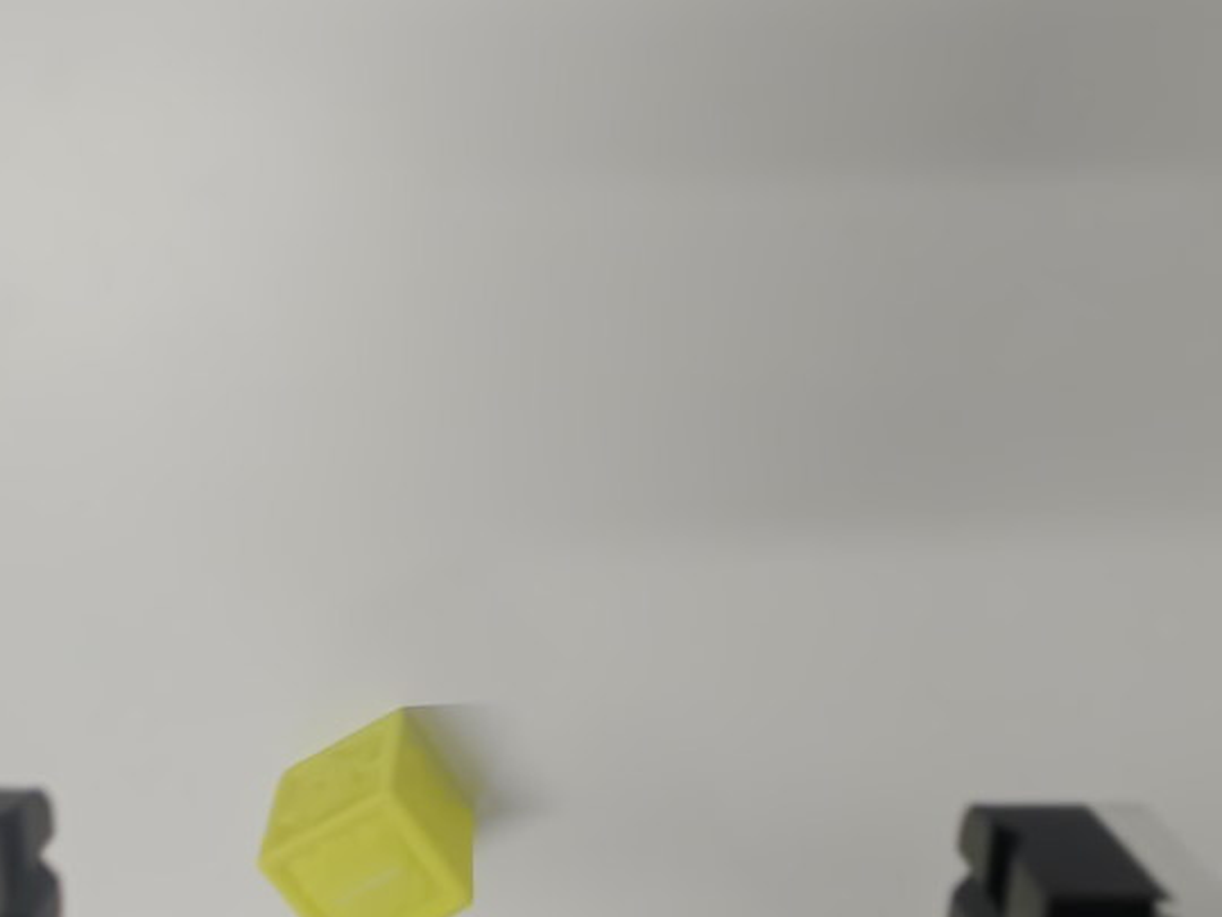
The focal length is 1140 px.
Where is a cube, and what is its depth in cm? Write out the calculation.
Location: (367, 836)
Edge pixels: (282, 892), (460, 793)
Size in the image = sqrt((460 - 282)^2 + (892 - 793)^2) = 204 px
Actual size ≈ 7.3 cm
Depth = focal length * actual size / size in the image = 1140 * 7.3 / 204 = 40.8 cm
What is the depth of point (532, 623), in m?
0.416
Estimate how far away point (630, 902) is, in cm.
46.4
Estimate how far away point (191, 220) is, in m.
0.358
